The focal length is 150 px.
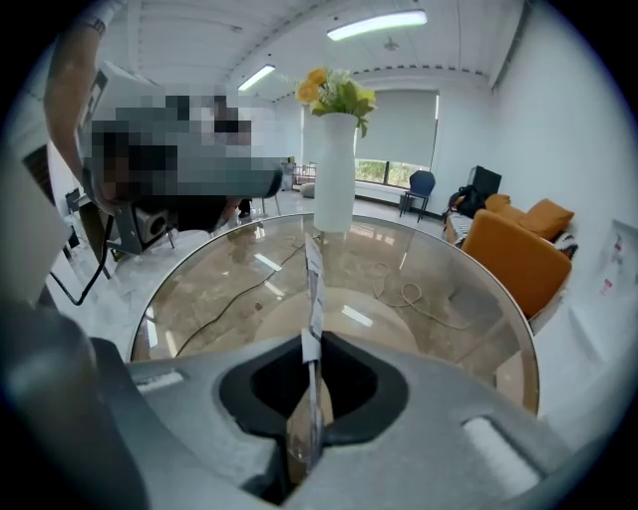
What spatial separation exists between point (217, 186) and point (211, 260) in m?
0.261

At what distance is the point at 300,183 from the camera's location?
430.2 cm

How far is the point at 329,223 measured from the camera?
324 mm

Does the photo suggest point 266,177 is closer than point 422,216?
Yes

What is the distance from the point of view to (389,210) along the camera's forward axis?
276.7cm

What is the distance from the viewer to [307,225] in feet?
1.430

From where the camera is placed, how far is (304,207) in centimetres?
258.1

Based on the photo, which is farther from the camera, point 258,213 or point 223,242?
point 258,213

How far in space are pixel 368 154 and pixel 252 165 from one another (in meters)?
3.923

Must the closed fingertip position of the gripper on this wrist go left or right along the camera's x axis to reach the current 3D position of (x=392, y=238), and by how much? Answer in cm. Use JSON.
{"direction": "right", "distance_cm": 21.3}

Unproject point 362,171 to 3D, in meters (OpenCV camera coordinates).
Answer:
(1.055, -2.081, 3.384)

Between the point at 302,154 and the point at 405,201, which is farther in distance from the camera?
the point at 302,154

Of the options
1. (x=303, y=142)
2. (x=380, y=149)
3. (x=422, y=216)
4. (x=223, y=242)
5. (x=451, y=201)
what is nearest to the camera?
(x=223, y=242)

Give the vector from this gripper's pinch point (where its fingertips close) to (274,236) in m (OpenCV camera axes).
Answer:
(-0.114, -0.102, 0.282)

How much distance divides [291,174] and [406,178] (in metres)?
3.132

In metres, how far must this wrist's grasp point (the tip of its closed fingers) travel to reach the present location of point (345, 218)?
0.260

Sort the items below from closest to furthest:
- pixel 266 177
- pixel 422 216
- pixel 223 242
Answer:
pixel 266 177 < pixel 223 242 < pixel 422 216

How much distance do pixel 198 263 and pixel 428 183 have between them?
3008 mm

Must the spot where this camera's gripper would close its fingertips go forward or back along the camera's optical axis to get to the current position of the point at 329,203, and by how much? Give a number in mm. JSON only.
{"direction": "forward", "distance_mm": 198}

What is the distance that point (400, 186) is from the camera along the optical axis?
300.9 cm

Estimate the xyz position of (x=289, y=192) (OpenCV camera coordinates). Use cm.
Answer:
(-86.5, -177.3, 402.6)

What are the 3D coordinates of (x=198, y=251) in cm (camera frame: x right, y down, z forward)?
(-23.8, -0.7, 24.8)

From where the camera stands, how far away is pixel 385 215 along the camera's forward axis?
7.989 feet

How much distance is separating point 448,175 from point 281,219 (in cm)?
337.0

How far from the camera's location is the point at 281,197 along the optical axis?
3.378 metres

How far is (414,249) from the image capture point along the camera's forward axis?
37.0cm

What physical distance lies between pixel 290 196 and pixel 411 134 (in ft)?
9.920
